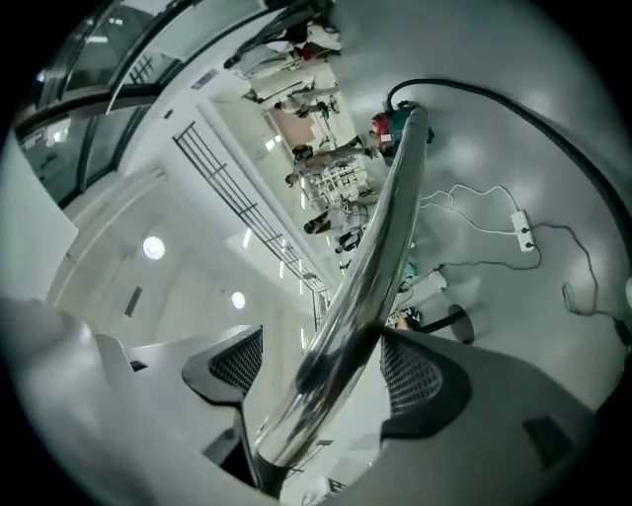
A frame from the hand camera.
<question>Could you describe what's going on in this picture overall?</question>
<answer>A fisheye view, turned on its side, shows a bright indoor space with a smooth floor, pale walls and ceiling lights. A shiny metallic pole runs between the two dark, textured pads of a gripper in the foreground. Several people and some equipment can be seen in the background, with cables spread over the floor.</answer>
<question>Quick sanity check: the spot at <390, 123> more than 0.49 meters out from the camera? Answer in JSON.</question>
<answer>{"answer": true}</answer>
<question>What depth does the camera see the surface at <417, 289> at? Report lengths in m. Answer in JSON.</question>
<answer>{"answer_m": 1.80}</answer>
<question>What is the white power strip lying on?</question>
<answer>The grey floor.</answer>
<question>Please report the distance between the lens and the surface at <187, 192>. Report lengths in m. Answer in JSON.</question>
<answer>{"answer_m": 3.19}</answer>
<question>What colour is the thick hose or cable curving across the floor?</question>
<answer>Black.</answer>
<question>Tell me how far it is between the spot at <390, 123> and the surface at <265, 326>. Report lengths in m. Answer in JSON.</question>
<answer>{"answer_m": 7.24}</answer>
